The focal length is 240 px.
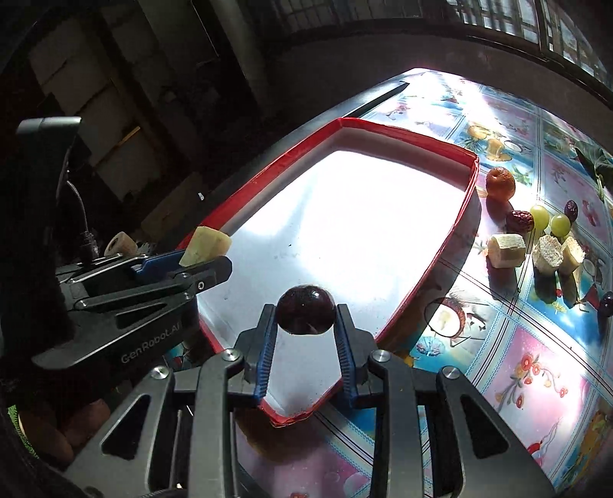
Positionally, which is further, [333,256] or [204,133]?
[204,133]

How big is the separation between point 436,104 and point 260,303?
1.472 feet

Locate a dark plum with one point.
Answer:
(305, 309)

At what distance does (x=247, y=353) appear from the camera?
8.2cm

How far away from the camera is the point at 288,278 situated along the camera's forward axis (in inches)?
7.87

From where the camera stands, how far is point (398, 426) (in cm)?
4.5

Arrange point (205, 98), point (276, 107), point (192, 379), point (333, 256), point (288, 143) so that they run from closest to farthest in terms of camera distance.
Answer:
point (192, 379)
point (333, 256)
point (288, 143)
point (205, 98)
point (276, 107)

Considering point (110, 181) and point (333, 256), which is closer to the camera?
point (333, 256)

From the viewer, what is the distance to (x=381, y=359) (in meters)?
0.074

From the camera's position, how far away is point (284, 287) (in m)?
0.195

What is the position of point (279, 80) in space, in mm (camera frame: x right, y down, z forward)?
(-198, -1437, 1582)

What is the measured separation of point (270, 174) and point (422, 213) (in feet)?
0.582

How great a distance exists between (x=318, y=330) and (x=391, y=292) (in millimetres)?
77

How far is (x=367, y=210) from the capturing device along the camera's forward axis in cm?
21.9

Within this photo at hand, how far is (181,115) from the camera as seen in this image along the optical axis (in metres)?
1.291

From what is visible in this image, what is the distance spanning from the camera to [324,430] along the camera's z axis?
124 millimetres

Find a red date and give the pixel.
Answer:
[519,221]

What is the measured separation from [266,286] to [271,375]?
0.077m

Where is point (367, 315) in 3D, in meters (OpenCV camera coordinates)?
(0.046, 0.046, 0.162)
